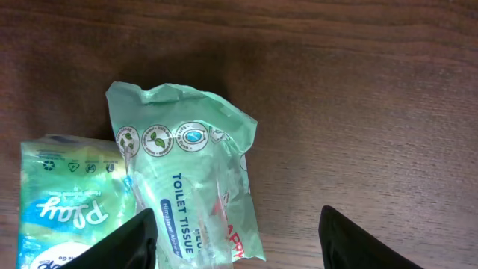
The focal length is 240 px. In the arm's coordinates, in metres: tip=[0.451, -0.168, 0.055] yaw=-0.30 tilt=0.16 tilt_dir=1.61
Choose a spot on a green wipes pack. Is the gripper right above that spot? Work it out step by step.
Green wipes pack: at (184, 134)
Where the gripper would land: (241, 172)
Offset right in the image ≈ -0.024 m
Offset up in the image ≈ 0.029 m
Image right, in the arm's axes = (cos(yaw), sin(yaw)) = (cos(-0.30), sin(-0.30)) = (0.955, -0.296)
Image up, in the arm's axes = (-sin(yaw), cos(yaw)) = (0.296, 0.955)
Move = offset right × image right + offset up × image up = -0.024 × (0.955, -0.296) + 0.029 × (0.296, 0.955) = (-0.014, 0.035) m
New position = tip + move = (0.451, -0.168) + (-0.014, 0.035) = (0.437, -0.133) m
Length of the move = √((-0.014)² + 0.035²) = 0.038 m
Lined up (within 0.02 m)? 0.038 ≥ 0.02, so no
